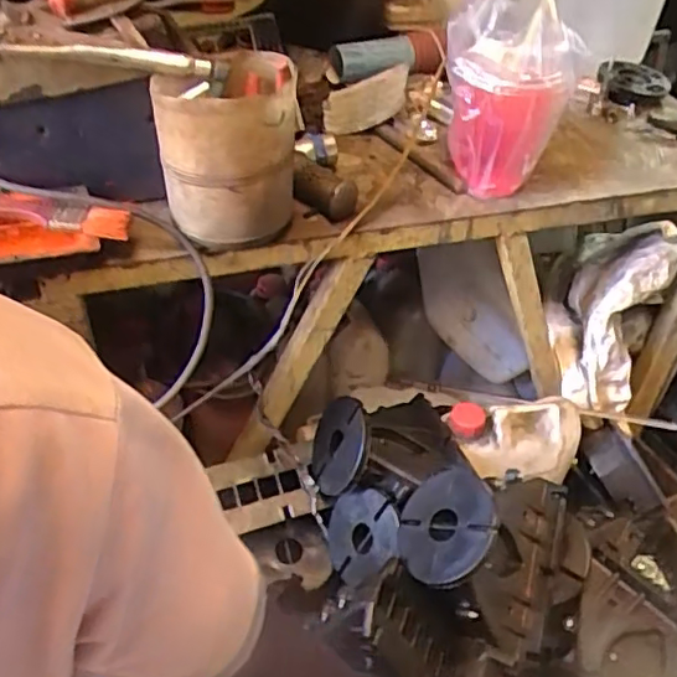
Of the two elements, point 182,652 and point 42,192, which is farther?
point 42,192

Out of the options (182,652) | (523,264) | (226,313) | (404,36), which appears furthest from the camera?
(226,313)

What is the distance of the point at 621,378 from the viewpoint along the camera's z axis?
40.87 inches

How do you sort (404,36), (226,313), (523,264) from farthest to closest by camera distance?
(226,313) → (404,36) → (523,264)

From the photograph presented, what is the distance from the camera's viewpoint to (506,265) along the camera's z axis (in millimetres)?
847

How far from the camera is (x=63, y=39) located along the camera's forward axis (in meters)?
0.625

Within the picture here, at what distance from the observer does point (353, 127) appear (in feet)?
3.003

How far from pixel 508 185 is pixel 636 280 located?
10.92 inches

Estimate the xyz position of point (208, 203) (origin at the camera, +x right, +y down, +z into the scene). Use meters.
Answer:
(-0.121, -0.126, 0.658)

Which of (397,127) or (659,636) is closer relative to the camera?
(659,636)

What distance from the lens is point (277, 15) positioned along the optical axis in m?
1.098

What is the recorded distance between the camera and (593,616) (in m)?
0.767

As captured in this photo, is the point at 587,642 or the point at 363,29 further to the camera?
the point at 363,29

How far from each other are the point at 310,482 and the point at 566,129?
58.0 cm

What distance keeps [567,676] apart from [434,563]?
0.176 m

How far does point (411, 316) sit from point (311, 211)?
0.349 meters

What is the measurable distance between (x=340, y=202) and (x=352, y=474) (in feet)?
1.060

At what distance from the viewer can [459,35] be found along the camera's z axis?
76.3 cm

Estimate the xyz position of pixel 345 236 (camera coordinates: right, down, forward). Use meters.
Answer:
(0.007, -0.108, 0.741)

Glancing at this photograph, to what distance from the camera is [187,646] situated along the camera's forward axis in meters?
0.345

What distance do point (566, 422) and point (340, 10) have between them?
0.692 metres

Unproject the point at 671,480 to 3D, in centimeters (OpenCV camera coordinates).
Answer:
(49.6, 21.1, 104.5)

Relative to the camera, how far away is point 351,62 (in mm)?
979
